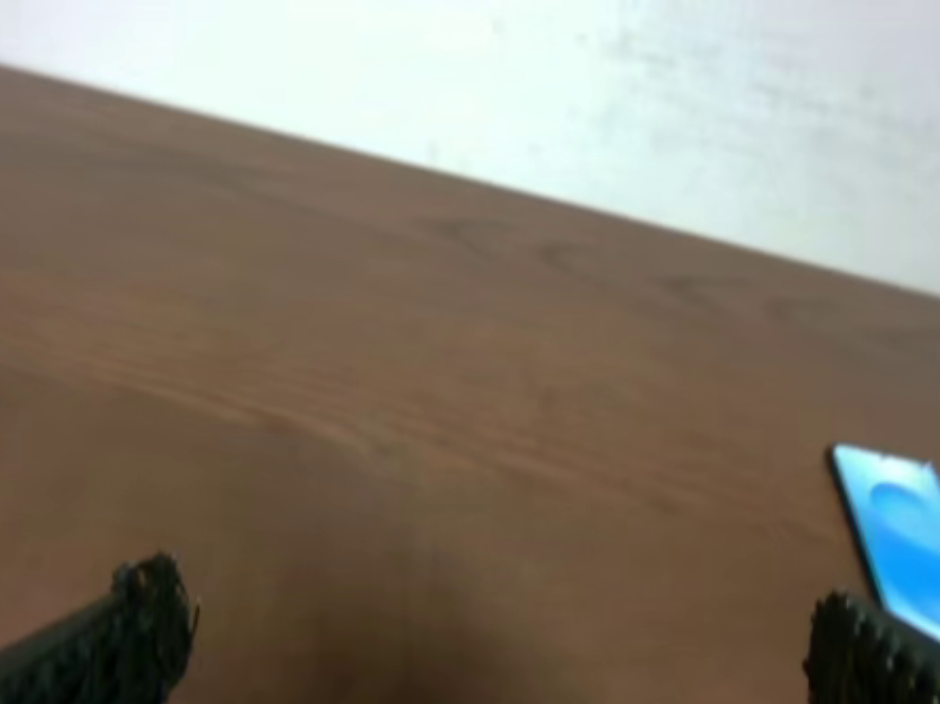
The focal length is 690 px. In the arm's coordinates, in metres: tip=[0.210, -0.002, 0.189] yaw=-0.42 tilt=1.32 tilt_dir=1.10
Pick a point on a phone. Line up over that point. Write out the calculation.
Phone: at (932, 586)
Going straight down, the gripper lands: below the image
Error right in the image: about 0.291 m
Error up in the image: about 0.165 m
Image right, in the arm's axes = (cos(yaw), sin(yaw)) = (cos(-0.42), sin(-0.42)) = (0.913, -0.408)
Image up, in the arm's axes = (-sin(yaw), cos(yaw)) = (0.408, 0.913)
Move = error right * image right + error up * image up = 0.291 * (0.913, -0.408) + 0.165 * (0.408, 0.913) = (0.333, 0.032) m
Goal = tip + move = (0.210, -0.002) + (0.333, 0.032) = (0.543, 0.030) m
Length of the move = sqrt(0.333^2 + 0.032^2) = 0.335 m
Lined up before the move (within 0.02 m)? 0.335 >= 0.02, so no
